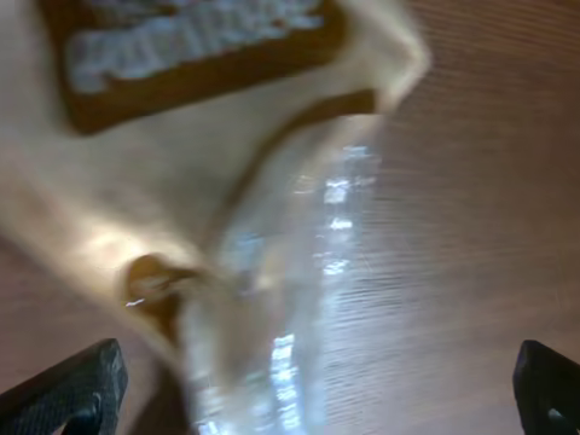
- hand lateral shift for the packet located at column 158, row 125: 5.0 cm left.
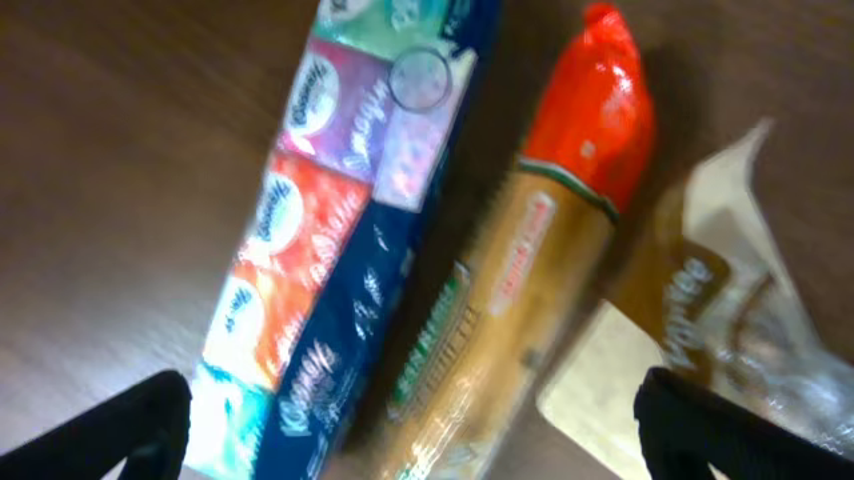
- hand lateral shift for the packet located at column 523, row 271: 3.8 cm right.
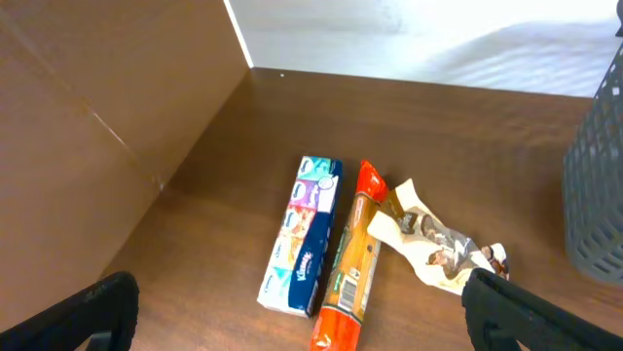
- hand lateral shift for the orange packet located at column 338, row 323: 3.4 cm right.
